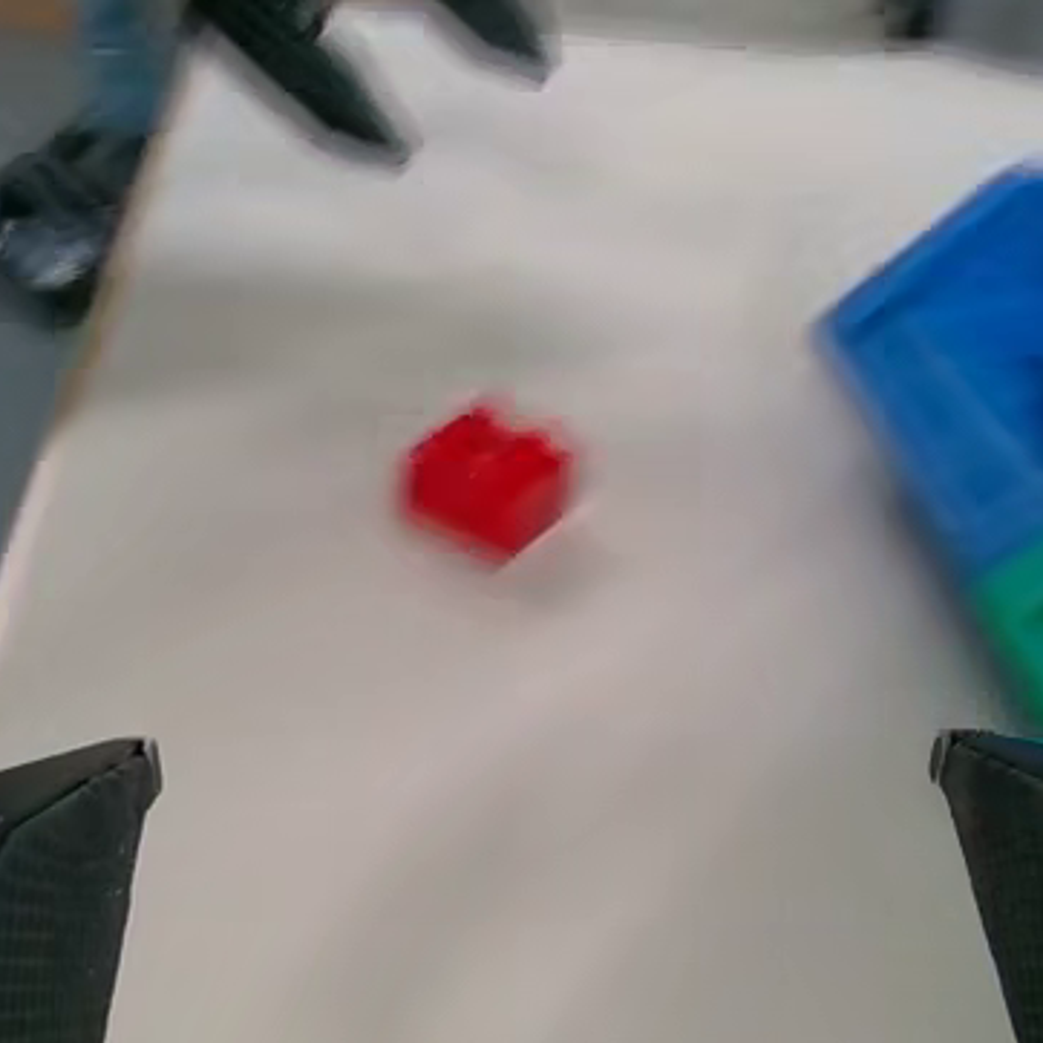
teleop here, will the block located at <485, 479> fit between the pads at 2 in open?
Yes.
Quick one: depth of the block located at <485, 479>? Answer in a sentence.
From where the picture was taken, the block located at <485, 479> is about 0.264 m away.
